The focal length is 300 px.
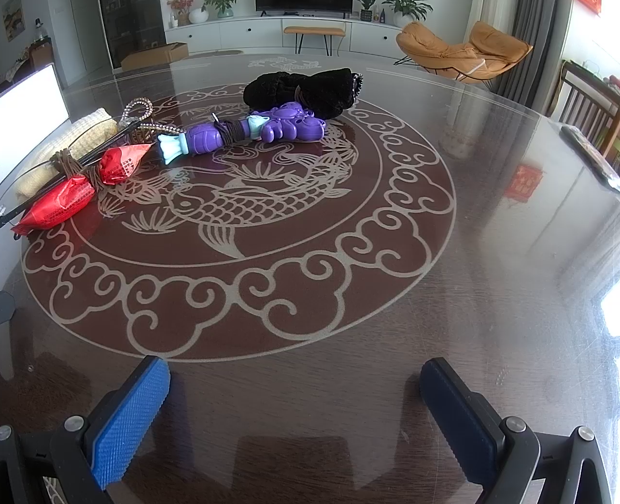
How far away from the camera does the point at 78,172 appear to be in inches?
6.09

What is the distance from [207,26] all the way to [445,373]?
3.130 metres

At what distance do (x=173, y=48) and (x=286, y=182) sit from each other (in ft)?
9.484

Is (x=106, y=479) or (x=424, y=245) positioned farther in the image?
(x=424, y=245)

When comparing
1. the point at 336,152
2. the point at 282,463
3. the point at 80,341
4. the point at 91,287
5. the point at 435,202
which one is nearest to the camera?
the point at 282,463

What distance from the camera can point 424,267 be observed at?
0.148 metres

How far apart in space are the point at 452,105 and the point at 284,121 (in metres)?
0.259

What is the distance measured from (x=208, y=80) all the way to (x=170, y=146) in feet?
0.739

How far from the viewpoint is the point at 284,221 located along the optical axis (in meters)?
0.164

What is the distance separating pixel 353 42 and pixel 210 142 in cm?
264.7

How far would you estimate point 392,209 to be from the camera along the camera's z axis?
0.577 feet

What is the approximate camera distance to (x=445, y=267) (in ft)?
0.489

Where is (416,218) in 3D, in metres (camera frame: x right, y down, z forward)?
(0.065, -0.021, 0.173)

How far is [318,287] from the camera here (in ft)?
0.450

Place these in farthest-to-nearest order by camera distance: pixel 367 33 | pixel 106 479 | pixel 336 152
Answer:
pixel 367 33 → pixel 336 152 → pixel 106 479

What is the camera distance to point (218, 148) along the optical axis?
0.204 metres

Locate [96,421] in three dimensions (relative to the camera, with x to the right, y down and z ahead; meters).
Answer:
(-0.059, 0.046, 0.057)

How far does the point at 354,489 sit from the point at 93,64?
466.6 cm

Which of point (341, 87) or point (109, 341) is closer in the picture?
point (109, 341)

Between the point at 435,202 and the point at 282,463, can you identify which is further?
the point at 435,202

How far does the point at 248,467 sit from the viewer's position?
0.085m

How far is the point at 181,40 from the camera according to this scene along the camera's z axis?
219.6 centimetres

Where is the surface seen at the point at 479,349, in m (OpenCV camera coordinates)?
(0.081, 0.044, 0.119)
